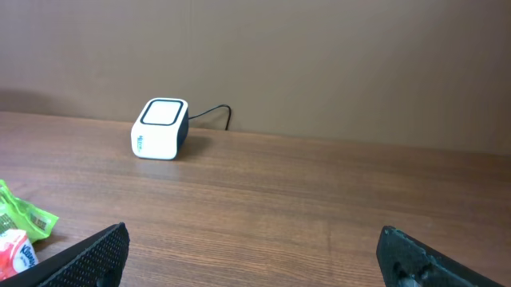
Prompt: how far left-right is the packet near column 21, row 216 relative to the hand
A rough figure will do.
Response: Left by 11 inches

Prompt: would 5 inches of forward travel leave the gripper short of the packet near column 21, row 216
Response: Yes

